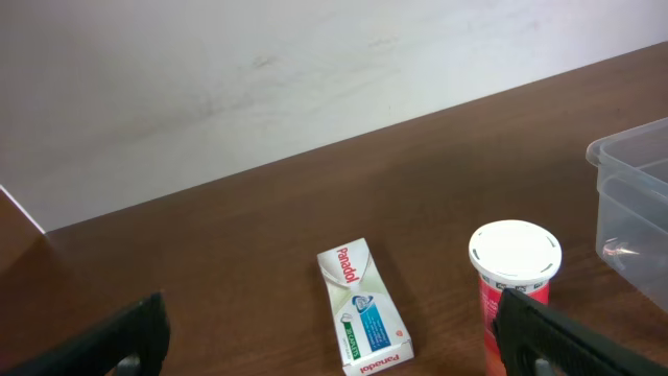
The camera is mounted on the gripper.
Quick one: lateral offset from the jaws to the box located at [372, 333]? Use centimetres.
For the box located at [372, 333]: 2.7 centimeters to the right.
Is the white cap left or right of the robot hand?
Should be right.
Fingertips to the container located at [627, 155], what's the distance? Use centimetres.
The container located at [627, 155] is 26.6 centimeters away.
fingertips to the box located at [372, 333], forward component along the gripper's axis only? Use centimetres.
Around 10.5 centimeters forward.
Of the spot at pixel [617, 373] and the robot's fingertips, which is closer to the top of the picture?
The robot's fingertips are nearer the top of the picture than the spot at pixel [617, 373].
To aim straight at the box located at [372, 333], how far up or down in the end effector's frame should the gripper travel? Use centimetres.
A correction of 13.2 centimeters down.
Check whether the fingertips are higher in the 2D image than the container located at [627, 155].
No.
